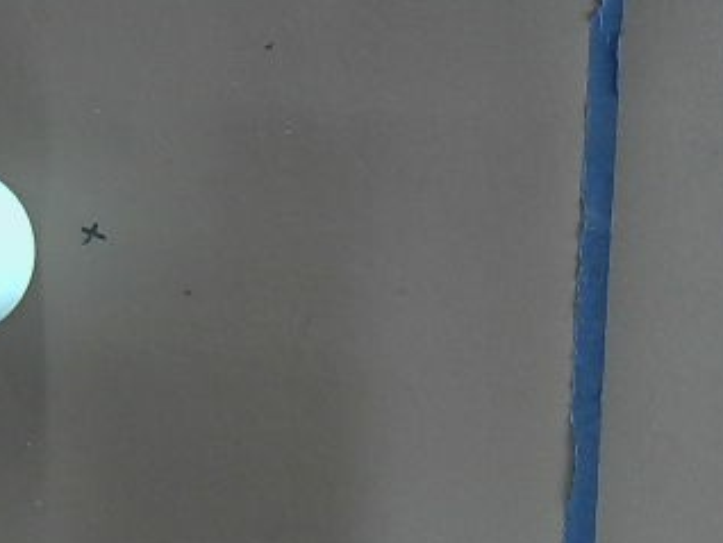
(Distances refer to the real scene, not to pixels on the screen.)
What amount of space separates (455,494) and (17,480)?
0.478 feet

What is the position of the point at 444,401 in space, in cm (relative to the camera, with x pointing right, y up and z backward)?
(2.7, -4.2, -34.0)

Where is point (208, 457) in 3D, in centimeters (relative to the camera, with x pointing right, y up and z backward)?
(-5.0, -6.1, -34.7)

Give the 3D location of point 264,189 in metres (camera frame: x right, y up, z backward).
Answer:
(-0.031, 0.027, -0.344)

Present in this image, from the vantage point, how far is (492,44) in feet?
1.107

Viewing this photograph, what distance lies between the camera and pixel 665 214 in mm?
334

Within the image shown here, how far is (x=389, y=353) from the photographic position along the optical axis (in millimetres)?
342

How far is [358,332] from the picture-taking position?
1.124ft

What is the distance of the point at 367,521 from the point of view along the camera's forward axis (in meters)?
0.343

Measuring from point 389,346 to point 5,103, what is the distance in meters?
0.150

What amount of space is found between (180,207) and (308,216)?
4.2cm

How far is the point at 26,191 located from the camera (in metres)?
0.351

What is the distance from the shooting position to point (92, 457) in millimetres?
350

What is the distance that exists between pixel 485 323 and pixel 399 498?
0.064 metres

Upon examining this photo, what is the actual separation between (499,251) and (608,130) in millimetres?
52

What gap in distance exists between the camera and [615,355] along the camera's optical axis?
0.336 metres

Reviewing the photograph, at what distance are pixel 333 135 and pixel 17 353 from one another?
127mm

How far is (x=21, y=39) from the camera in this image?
35.0 centimetres
